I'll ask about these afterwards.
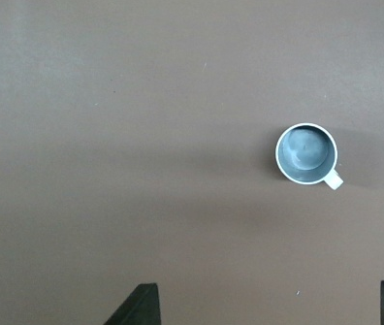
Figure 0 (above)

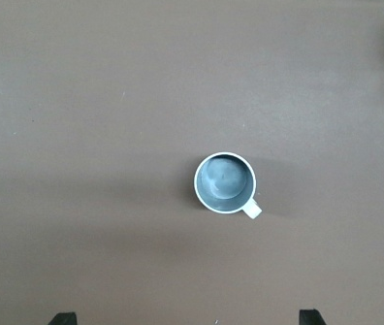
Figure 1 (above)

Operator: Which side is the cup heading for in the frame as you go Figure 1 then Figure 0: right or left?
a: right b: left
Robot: a
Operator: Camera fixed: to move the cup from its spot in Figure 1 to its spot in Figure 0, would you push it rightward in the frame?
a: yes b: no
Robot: a
